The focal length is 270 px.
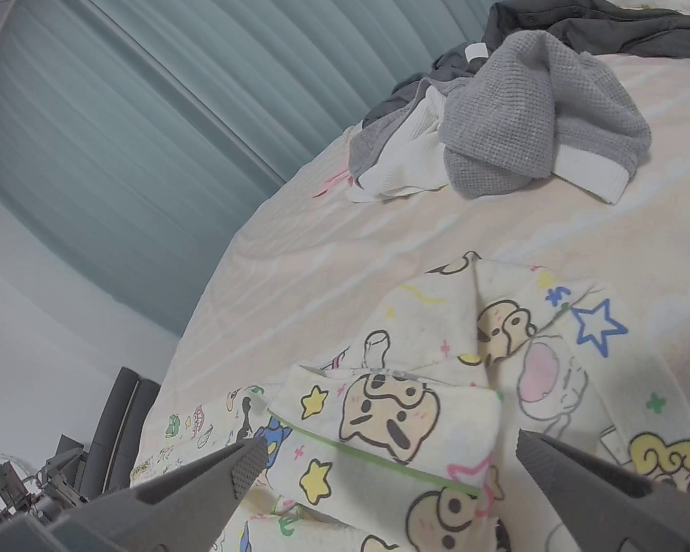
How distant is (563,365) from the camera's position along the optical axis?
0.293 ft

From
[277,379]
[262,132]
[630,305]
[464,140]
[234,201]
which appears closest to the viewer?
[630,305]

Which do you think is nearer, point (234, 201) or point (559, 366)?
point (559, 366)

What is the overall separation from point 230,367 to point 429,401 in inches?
13.62

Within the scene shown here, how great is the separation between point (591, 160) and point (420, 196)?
17.3cm

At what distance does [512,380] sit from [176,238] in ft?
6.332

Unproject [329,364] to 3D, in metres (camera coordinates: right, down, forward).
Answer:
(-0.014, 0.072, 0.212)

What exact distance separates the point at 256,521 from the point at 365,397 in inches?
4.35

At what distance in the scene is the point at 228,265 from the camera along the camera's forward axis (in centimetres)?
88.1

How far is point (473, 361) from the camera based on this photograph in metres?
0.103

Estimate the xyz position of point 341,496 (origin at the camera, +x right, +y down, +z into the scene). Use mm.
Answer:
(-4, 95, 92)

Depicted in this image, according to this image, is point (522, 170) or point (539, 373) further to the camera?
point (522, 170)

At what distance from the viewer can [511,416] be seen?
9.4cm

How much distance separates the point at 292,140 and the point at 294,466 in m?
1.452

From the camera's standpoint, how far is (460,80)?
21.9 centimetres

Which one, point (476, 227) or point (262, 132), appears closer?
point (476, 227)

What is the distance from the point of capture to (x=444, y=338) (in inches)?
4.61

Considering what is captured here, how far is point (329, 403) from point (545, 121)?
8.88 inches

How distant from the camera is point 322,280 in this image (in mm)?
313

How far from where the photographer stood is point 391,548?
76mm

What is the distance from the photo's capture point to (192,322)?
0.843 metres

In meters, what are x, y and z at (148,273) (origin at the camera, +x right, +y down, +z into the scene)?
(-1.434, -0.053, 1.734)

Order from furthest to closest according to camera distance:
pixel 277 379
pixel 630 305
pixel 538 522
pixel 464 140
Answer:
pixel 277 379 > pixel 464 140 > pixel 630 305 > pixel 538 522
